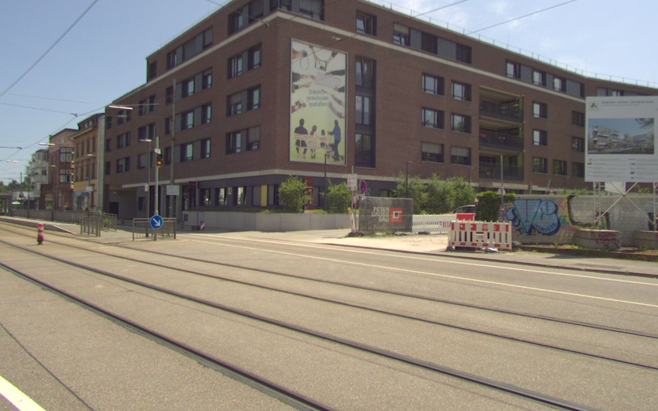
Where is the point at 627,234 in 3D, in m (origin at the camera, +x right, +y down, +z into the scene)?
(11.14, 1.06, 18.02)

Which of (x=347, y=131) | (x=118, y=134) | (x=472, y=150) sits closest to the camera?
(x=347, y=131)

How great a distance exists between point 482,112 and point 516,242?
99.0 feet

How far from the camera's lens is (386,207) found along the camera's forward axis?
25.8m

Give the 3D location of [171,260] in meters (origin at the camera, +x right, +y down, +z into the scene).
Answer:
(-4.54, 1.55, 13.53)

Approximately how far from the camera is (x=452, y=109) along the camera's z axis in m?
42.5

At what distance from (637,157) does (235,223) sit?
2419 centimetres

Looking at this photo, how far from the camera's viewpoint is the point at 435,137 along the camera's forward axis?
41.2m

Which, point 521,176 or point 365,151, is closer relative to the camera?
point 365,151

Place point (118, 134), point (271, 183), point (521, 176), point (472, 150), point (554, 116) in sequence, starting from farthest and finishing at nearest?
point (118, 134) > point (554, 116) > point (521, 176) > point (472, 150) > point (271, 183)

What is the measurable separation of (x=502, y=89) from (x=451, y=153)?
387 inches

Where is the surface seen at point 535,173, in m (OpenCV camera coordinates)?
(21.76, -3.35, 50.62)

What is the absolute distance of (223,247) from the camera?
17953 millimetres

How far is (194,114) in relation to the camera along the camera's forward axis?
41481 mm

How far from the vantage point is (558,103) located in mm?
53185

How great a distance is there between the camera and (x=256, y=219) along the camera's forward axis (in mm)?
31328

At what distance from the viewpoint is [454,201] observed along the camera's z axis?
40425mm

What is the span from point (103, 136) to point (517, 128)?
5194 centimetres

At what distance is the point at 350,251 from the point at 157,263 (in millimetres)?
7804

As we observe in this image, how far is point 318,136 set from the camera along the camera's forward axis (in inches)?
1334

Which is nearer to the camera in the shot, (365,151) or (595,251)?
(595,251)

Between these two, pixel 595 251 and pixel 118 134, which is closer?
pixel 595 251

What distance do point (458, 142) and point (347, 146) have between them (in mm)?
12839
